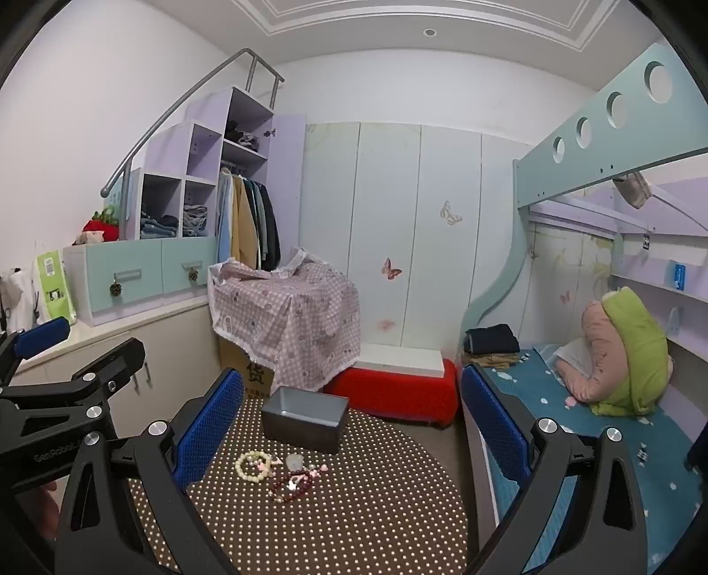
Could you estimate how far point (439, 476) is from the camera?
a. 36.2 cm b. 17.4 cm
a
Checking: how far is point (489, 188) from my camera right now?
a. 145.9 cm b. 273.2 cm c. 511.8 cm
a
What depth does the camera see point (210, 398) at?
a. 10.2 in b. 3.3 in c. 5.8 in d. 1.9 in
b
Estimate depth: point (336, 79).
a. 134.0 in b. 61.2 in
b
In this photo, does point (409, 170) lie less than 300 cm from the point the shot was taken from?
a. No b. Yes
b
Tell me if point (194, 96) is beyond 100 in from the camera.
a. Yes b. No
b
